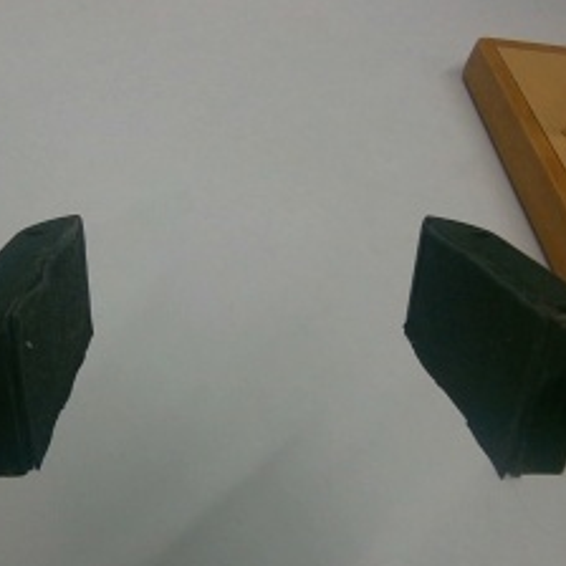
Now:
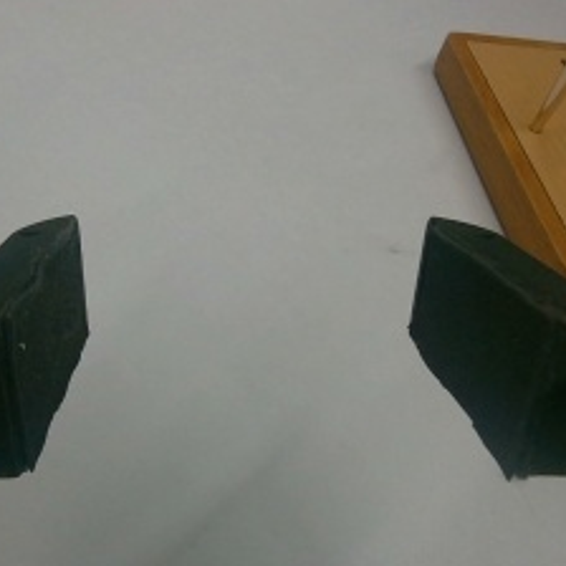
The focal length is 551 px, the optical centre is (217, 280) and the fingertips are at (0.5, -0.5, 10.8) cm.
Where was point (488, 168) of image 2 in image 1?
[520, 172]
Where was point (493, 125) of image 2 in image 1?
[526, 130]
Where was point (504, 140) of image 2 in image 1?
[536, 145]
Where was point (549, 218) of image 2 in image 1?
out of view
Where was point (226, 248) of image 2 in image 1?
[243, 249]
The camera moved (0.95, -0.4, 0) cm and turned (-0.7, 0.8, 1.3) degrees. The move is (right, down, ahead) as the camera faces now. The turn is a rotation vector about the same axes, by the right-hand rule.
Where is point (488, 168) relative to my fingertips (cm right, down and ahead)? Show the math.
In image 1: (520, 172)
Lens distortion: small
Without the rotation = (520, 172) rotated by (0.7, -0.8, -1.3) degrees = (508, 159)
Disparity in x = 508 - 488 = 20 px
Pixels from centre = 508 - 217 = 291 px
Depth = (focal length * move right - pixels from centre * move ahead) / disparity = (551 * 0.95 - 291 * 0) / 20 = (523.45 - 0) / 20 = 523.45 / 20 = 26.2 cm
Right of the camera ~ 13.0 cm
Down from the camera ~ -5.4 cm
From the fingertips = (right, down, depth) - fingertips = (13.0, -5.4, 26.2) - (0.5, -0.5, 10.8) = (12.5, -4.9, 15.4) cm
If I closed now, would that point be between the fingertips? no
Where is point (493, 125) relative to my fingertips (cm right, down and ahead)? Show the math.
In image 1: (526, 130)
Lens distortion: small
Without the rotation = (526, 130) rotated by (0.7, -0.8, -1.3) degrees = (513, 117)
Disparity in x = 513 - 493 = 20 px
Pixels from centre = 513 - 217 = 296 px
Depth = (focal length * move right - pixels from centre * move ahead) / disparity = (551 * 0.95 - 296 * 0) / 20 = (523.45 - 0) / 20 = 523.45 / 20 = 26.2 cm
Right of the camera ~ 13.3 cm
Down from the camera ~ -7.5 cm
From the fingertips = (right, down, depth) - fingertips = (13.3, -7.5, 26.2) - (0.5, -0.5, 10.8) = (12.8, -7.0, 15.4) cm
If I closed now, would that point be between the fingertips? no
